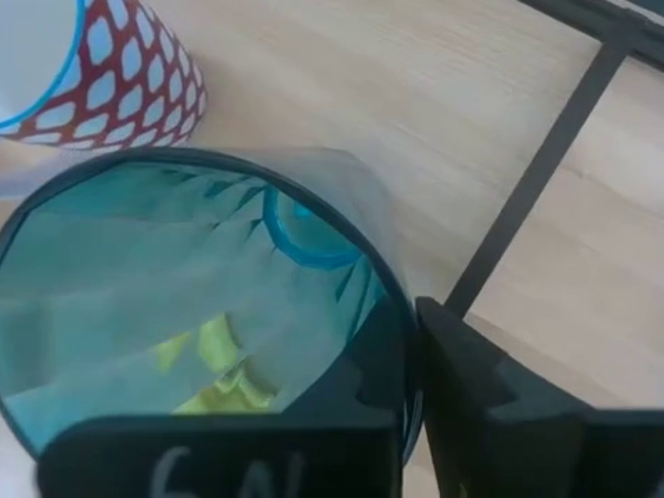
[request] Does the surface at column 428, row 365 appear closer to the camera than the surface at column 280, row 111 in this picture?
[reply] Yep.
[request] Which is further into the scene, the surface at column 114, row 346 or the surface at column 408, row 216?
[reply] The surface at column 408, row 216.
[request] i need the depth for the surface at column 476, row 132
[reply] ~23.4 cm.
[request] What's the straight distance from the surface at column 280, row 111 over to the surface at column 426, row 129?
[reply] ~8.4 cm.
